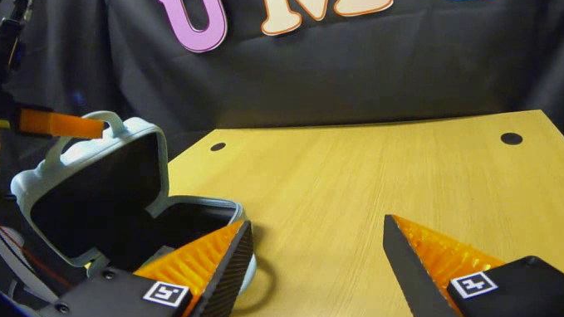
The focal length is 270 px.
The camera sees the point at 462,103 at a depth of 0.60 m.
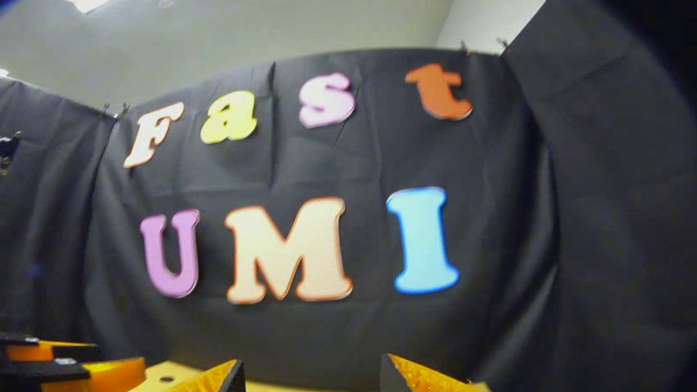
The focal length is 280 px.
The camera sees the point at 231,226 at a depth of 0.77 m.
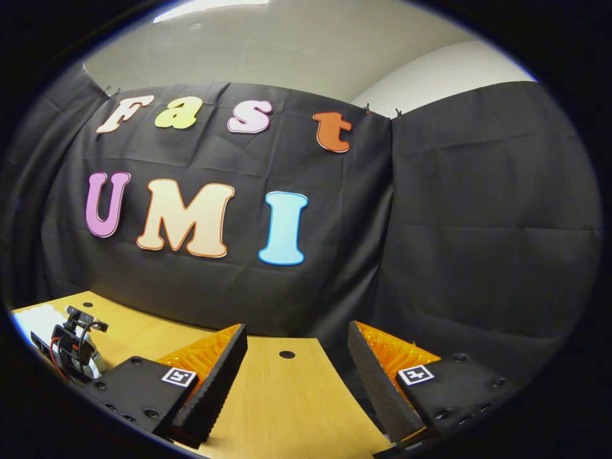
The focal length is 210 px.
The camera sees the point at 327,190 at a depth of 0.84 m.
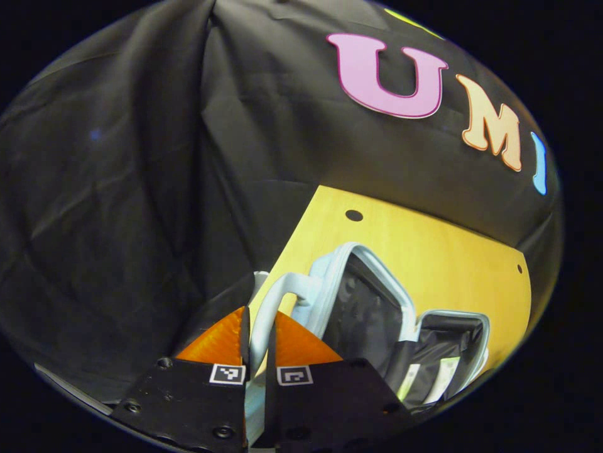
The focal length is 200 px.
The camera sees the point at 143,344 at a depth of 0.38 m.
